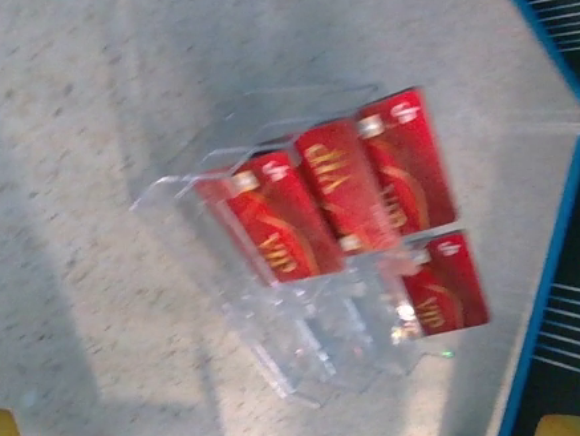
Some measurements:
Q: Tell me the depth offset from pixel x=356, y=121 to pixel x=222, y=21.
A: Roughly 4.5cm.
Q: Pixel x=266, y=49 or pixel x=142, y=7, farther from camera?
A: Pixel x=266, y=49.
Q: In this picture, how far from the camera is pixel x=191, y=363?
A: Roughly 31.5cm.
Q: What is the distance between the camera and pixel x=199, y=152?
A: Roughly 29.7cm.
